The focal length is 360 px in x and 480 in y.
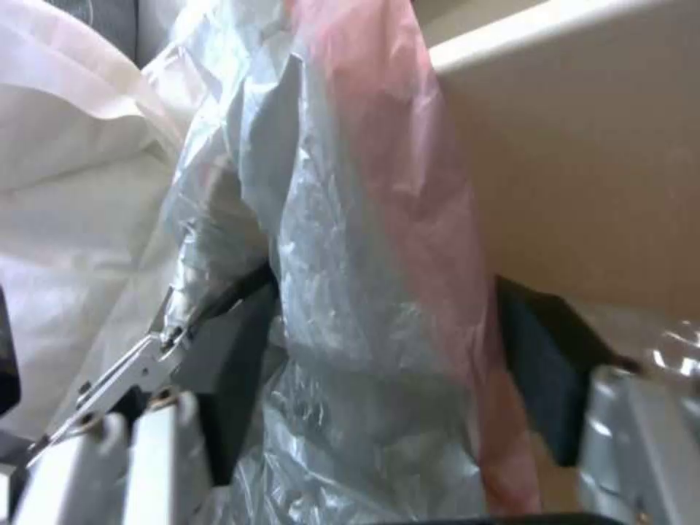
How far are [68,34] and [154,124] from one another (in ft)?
0.262

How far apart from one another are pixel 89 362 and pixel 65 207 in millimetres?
113

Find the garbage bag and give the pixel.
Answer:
[364,240]

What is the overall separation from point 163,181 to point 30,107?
11.5 centimetres

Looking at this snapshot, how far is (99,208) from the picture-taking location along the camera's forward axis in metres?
0.347

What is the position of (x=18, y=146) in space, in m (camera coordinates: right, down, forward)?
(-0.272, -0.073, 0.292)

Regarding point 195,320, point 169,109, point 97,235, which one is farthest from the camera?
point 169,109

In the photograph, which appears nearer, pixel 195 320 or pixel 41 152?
pixel 195 320

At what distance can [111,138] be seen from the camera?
0.326 meters

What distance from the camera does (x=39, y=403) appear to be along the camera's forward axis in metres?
0.319

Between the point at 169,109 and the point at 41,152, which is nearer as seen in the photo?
the point at 41,152

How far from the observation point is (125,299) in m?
0.363

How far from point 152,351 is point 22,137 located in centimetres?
25.9

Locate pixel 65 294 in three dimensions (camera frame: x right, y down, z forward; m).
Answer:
(-0.266, 0.021, 0.333)

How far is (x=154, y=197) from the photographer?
14.76 inches

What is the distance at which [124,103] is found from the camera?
1.038 ft

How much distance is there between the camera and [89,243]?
0.345 metres

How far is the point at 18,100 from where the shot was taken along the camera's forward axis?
0.274 m
